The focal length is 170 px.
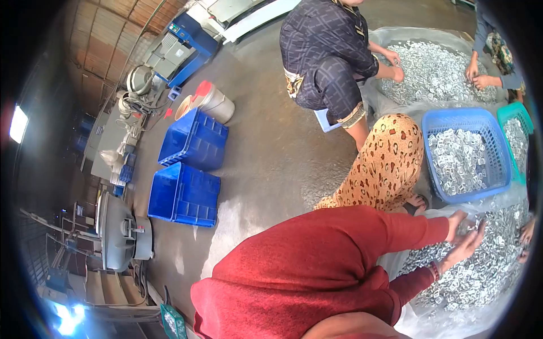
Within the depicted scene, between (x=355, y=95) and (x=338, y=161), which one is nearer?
(x=355, y=95)

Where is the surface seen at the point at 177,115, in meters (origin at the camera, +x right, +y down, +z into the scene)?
(-1.061, -0.618, 1.600)

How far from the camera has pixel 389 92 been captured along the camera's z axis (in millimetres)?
647

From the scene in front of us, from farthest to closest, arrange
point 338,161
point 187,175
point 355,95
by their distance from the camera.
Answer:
1. point 187,175
2. point 338,161
3. point 355,95

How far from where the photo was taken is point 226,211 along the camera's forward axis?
3.949ft

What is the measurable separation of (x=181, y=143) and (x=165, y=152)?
216 millimetres

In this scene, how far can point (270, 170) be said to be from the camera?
3.592 feet

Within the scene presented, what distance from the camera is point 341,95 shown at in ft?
1.397

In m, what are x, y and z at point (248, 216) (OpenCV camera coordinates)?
(-0.173, 0.278, 1.079)

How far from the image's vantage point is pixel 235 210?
3.795 feet

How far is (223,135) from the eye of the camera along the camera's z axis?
143.2cm

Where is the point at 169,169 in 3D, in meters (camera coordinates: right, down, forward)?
(-0.833, -0.025, 1.193)

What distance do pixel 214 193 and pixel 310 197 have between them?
76.4 cm

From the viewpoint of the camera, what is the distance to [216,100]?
1.356m

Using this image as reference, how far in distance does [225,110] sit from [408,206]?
152.0 centimetres

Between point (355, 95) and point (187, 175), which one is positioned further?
point (187, 175)

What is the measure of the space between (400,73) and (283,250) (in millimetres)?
902

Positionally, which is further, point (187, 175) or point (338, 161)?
point (187, 175)

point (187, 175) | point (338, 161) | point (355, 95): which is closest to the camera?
point (355, 95)

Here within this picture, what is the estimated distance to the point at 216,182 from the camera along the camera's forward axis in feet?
4.340

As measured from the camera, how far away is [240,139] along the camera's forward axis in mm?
1351

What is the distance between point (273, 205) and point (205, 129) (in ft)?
2.642

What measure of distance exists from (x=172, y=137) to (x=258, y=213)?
1.312 meters
